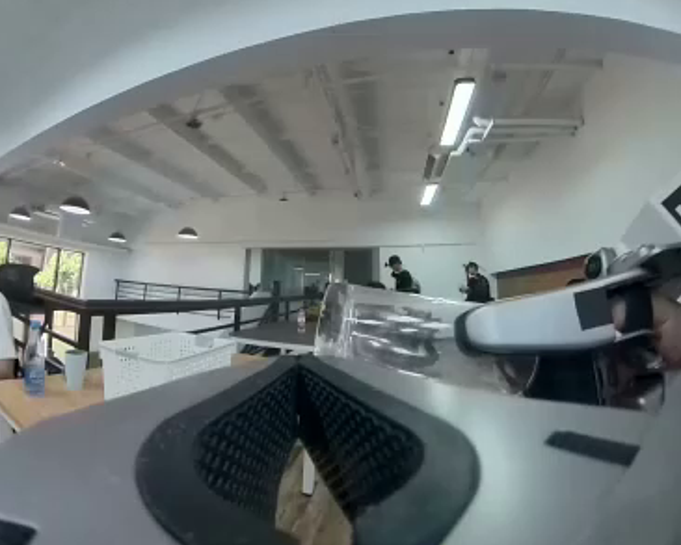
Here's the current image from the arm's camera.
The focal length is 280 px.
1. Depth reading at the spot at column 88, row 319? Answer in a sentence.
From the lens, the spot at column 88, row 319 is about 41.1 inches away.
2. Between the spot at column 330, row 343 and the spot at column 371, row 86, which is at greater depth? Answer in a sentence.
Between the spot at column 330, row 343 and the spot at column 371, row 86, the object deeper in the scene is the spot at column 371, row 86.
3. the depth at the spot at column 387, row 224? Answer in a sentence.
The spot at column 387, row 224 has a depth from the camera of 239.4 inches.
4. What's the camera's distance to the spot at column 160, row 173? Answer in a sentence.
The camera is separated from the spot at column 160, row 173 by 182.5 inches.
5. Let me know the depth of the spot at column 181, row 28. Answer in a sentence.
From the viewpoint of this photo, the spot at column 181, row 28 is 39.7 inches away.
6. The spot at column 136, row 345 — depth? Answer in a sentence.
From the lens, the spot at column 136, row 345 is about 28.0 inches away.
7. How far is the spot at column 371, row 86 located from the spot at column 88, row 319? Answer in a sentence.
The spot at column 371, row 86 and the spot at column 88, row 319 sit about 135.7 inches from each other.
